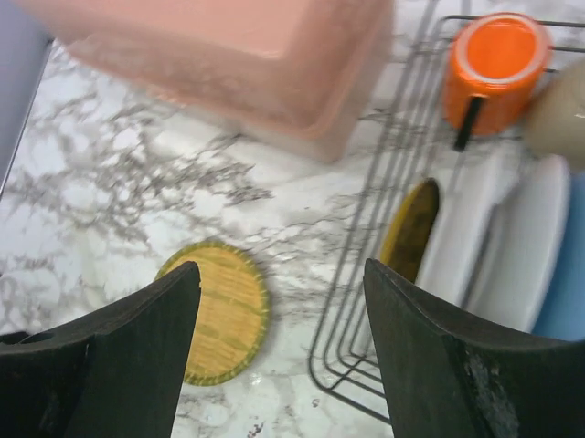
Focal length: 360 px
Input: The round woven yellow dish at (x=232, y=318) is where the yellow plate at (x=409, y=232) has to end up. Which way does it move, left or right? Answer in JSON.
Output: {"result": "left"}
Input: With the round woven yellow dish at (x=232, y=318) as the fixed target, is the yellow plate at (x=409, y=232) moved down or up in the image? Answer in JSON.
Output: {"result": "down"}
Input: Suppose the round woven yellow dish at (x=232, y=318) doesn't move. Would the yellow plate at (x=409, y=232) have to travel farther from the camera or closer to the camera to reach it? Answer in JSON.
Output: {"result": "farther"}
